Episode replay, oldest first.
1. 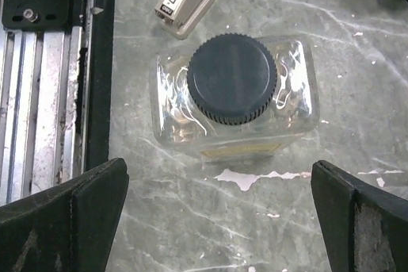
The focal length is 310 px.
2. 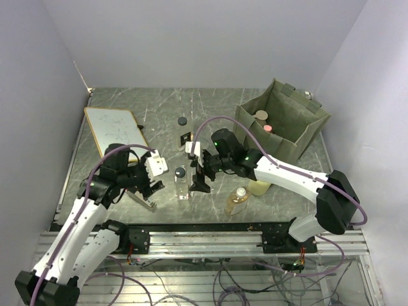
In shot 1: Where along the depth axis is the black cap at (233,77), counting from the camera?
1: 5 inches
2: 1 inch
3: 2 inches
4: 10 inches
1
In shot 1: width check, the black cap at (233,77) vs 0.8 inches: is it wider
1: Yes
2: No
1
